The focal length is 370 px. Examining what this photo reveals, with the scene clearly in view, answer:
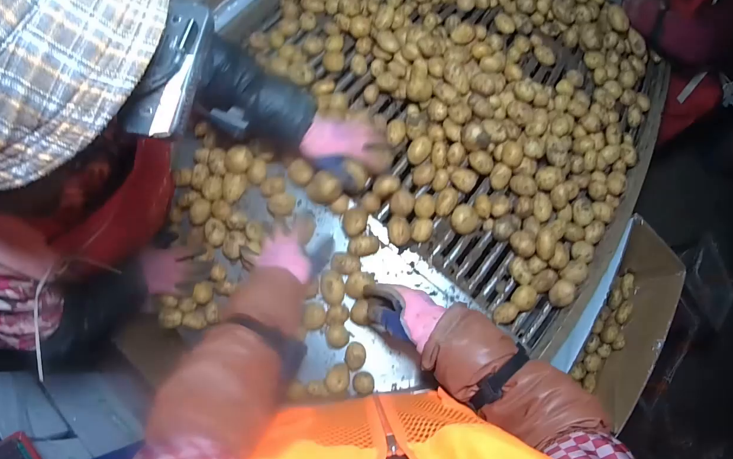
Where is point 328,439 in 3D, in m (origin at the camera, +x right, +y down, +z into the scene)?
(-0.027, 0.201, 0.304)

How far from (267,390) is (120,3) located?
0.424 meters

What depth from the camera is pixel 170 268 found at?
1.968 ft

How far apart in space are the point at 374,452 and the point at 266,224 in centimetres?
48.7

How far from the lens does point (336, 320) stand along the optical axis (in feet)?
2.042

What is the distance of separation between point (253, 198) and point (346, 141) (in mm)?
226

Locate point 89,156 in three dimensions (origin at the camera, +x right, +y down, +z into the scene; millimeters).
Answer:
(-278, -67, 286)

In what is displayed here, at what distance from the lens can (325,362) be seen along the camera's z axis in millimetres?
626

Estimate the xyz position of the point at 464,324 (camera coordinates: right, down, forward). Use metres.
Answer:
(0.127, 0.122, 0.445)

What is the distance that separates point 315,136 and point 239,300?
0.299 metres

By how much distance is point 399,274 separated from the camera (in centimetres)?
65.7

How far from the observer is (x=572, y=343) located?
606 mm

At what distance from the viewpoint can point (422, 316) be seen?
0.485 meters

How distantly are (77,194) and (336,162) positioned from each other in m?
0.409

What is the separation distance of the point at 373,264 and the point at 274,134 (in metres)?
0.288

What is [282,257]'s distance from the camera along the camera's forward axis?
575 millimetres

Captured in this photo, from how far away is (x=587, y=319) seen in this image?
60.6 cm

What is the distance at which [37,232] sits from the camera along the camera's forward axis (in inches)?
10.32
